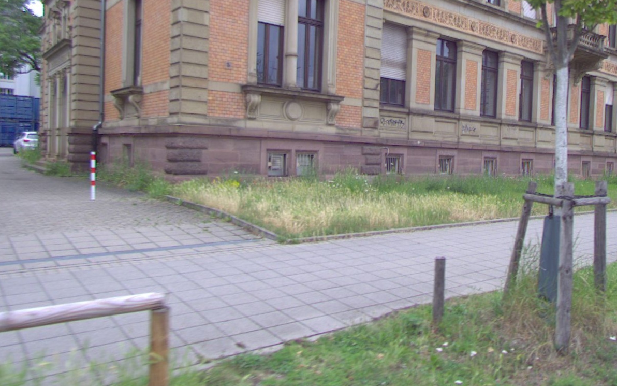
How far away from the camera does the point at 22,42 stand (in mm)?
39937

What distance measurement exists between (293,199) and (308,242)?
9.03 ft

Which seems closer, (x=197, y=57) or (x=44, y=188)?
(x=197, y=57)

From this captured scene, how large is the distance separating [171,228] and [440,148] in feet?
39.5

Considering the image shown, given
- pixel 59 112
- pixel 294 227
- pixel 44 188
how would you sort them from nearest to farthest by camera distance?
pixel 294 227 < pixel 44 188 < pixel 59 112

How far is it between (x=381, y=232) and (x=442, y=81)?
13.0 meters

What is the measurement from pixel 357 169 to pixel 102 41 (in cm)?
963

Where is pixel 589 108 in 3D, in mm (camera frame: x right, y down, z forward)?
(14054, -4045, 24207)

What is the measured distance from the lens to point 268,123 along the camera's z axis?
1300 centimetres

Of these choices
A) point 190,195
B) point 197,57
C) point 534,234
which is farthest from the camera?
point 197,57

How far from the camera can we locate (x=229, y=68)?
40.6ft

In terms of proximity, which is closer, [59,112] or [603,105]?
[59,112]

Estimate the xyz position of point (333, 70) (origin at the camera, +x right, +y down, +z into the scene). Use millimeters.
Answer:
(709, -3252, 14042)

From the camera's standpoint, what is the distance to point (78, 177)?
54.6 feet

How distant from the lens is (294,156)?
44.3 feet

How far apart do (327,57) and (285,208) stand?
256 inches

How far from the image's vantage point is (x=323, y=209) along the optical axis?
8143 millimetres

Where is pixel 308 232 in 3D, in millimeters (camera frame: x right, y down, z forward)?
(14, 551, 7525)

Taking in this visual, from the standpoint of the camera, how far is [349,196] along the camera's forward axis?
1085 centimetres

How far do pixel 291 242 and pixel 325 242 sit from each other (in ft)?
1.61

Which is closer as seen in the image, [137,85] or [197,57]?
[197,57]

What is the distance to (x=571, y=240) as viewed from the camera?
799cm

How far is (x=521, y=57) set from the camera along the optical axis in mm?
20116
